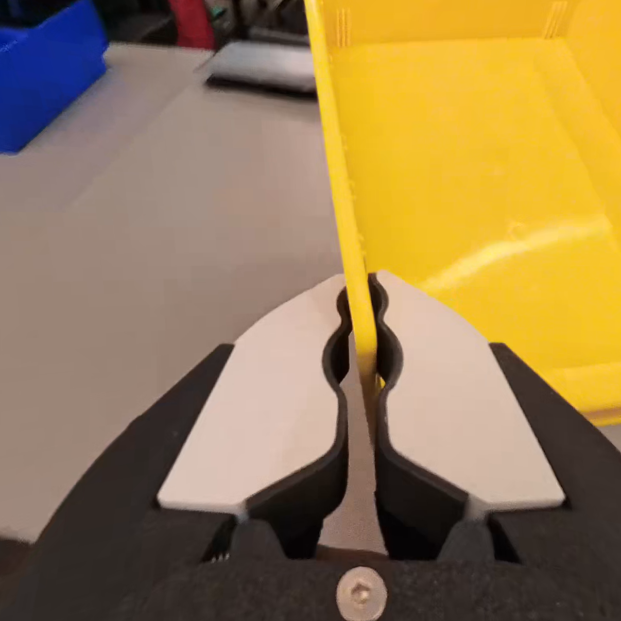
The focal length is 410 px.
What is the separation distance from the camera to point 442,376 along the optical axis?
8.3cm

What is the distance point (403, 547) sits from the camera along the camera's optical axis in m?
0.24

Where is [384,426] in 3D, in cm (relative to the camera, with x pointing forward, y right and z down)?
(7.4, 1.4, 2.1)

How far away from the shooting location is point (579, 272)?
0.680ft

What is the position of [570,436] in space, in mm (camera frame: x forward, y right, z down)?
(67, 46, 22)

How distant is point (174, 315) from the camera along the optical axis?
0.38 m

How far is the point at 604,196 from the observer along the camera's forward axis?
0.22 metres

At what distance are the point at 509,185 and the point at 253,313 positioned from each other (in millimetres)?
230

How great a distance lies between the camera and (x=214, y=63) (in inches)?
25.10

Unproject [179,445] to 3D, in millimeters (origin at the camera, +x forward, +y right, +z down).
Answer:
(76, -22, 23)

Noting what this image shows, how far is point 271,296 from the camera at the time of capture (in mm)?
383

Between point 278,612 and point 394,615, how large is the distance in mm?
13

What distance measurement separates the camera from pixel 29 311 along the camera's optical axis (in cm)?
39.4

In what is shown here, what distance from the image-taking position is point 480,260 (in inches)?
8.45

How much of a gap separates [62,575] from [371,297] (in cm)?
8.5
